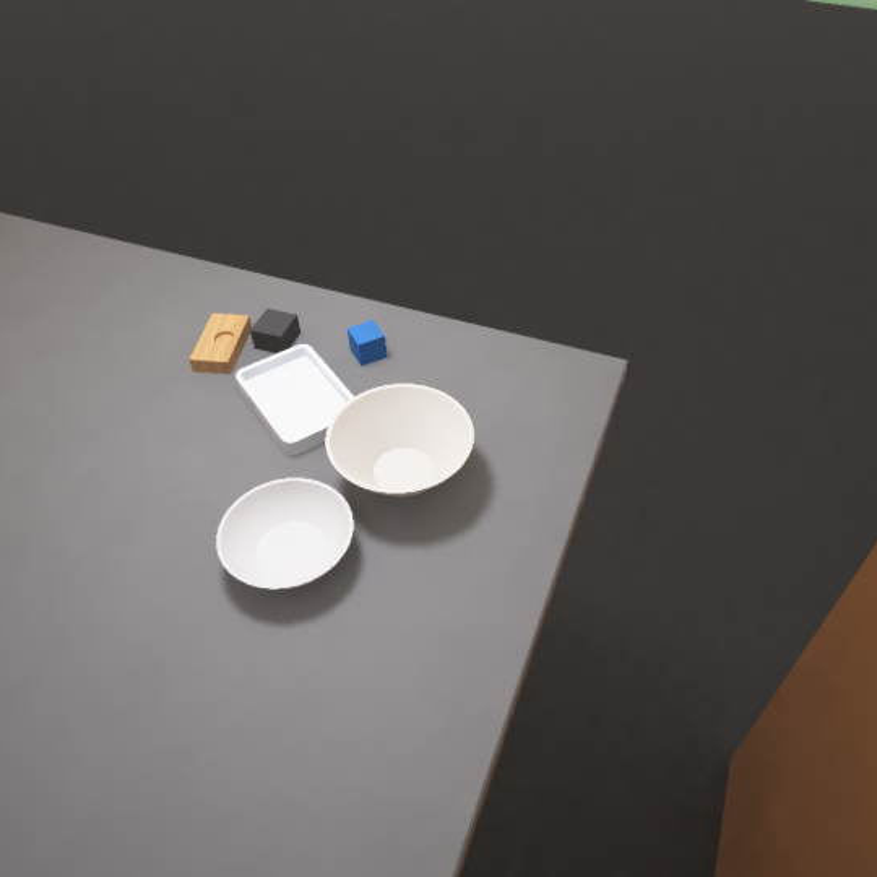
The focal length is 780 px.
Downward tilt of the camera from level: 48 degrees
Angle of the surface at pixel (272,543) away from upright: 90 degrees
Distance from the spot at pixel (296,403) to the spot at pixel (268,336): 10 centimetres
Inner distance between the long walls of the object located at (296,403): 8 centimetres
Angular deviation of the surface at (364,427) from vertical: 36 degrees
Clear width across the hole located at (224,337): 2 centimetres
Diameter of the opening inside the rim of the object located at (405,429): 13 centimetres
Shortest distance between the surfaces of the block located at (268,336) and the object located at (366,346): 7 centimetres
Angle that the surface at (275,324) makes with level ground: 0 degrees
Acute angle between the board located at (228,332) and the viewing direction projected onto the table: 9 degrees
